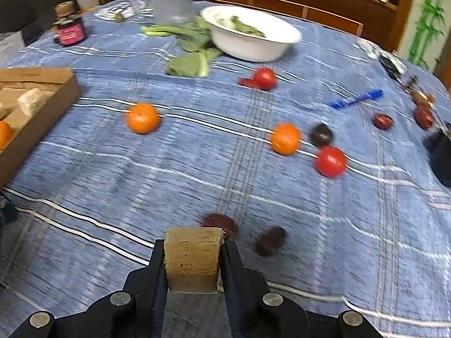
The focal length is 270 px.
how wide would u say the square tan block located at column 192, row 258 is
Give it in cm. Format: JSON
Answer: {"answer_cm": 2.2}
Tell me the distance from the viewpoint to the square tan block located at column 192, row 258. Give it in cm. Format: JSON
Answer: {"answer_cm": 10.4}
